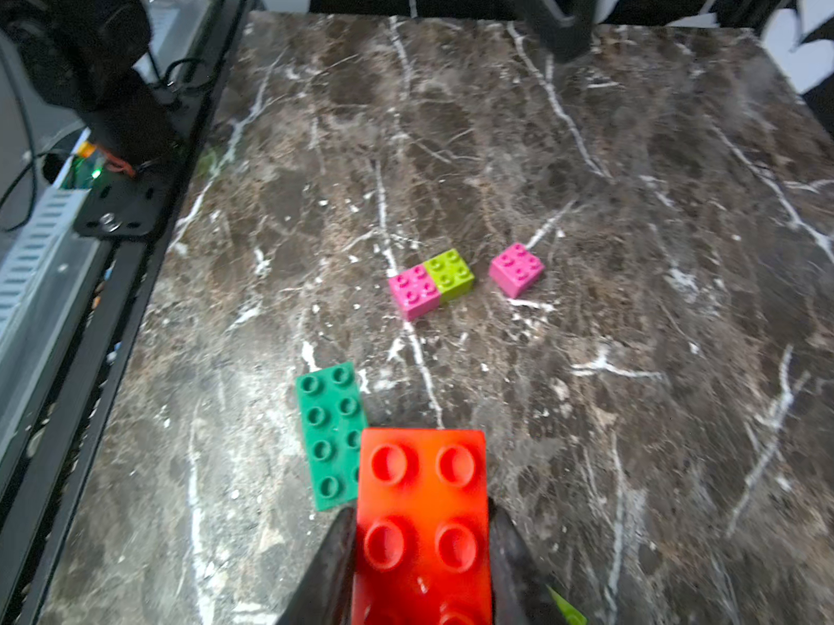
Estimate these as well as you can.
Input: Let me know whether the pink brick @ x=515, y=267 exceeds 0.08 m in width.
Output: no
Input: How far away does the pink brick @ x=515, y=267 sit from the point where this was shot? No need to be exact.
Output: roughly 0.29 m
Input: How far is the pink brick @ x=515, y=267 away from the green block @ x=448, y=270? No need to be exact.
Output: roughly 0.06 m
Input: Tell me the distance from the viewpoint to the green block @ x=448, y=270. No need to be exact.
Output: roughly 0.29 m
